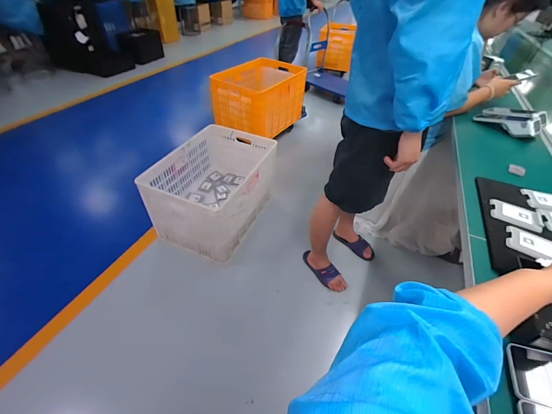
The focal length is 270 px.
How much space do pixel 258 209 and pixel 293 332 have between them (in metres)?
0.735

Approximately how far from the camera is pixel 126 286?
1336mm

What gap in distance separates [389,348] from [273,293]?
1115mm

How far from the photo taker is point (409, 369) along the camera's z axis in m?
0.244

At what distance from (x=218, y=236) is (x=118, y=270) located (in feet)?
1.881

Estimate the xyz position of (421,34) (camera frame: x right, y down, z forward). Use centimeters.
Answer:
(29.0, -34.2, 52.7)

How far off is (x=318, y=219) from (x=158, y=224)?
886 mm

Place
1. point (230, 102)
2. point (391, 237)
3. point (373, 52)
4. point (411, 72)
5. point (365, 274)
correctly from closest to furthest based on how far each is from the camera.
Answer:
1. point (411, 72)
2. point (373, 52)
3. point (365, 274)
4. point (391, 237)
5. point (230, 102)

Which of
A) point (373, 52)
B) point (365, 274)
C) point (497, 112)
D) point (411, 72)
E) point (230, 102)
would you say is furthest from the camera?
point (230, 102)

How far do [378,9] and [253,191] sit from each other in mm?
1020

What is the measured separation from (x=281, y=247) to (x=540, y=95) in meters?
1.913

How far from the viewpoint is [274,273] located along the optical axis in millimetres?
1397

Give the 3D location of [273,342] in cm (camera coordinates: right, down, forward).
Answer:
(-1.2, 64.5, 126.4)

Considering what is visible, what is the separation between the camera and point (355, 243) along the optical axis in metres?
1.517

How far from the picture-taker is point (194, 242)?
1.466 meters

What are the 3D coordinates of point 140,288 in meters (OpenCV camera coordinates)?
(-0.698, 0.418, 1.363)

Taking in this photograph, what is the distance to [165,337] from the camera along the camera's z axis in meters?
1.428

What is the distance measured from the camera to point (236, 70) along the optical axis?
2340 millimetres

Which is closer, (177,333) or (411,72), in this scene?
(411,72)

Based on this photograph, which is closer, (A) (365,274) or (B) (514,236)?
(B) (514,236)

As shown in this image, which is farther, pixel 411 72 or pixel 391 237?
pixel 391 237

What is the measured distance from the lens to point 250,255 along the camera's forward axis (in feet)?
4.788

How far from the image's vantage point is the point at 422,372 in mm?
244
